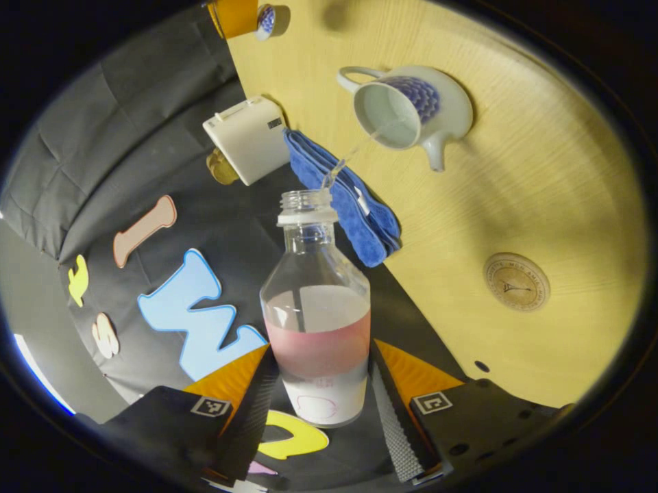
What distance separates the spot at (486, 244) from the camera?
About 22.9 cm.
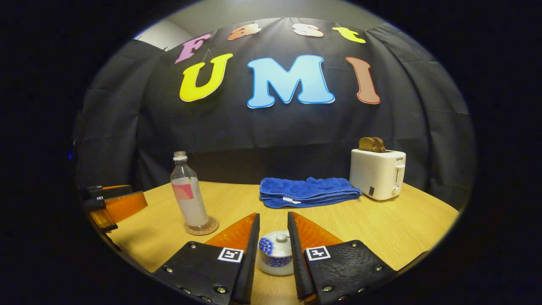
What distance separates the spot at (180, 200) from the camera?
About 21.3 cm.
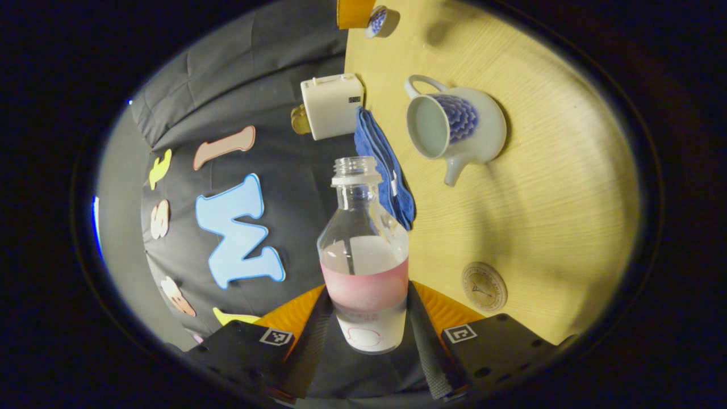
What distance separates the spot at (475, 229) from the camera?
About 22.1 cm.
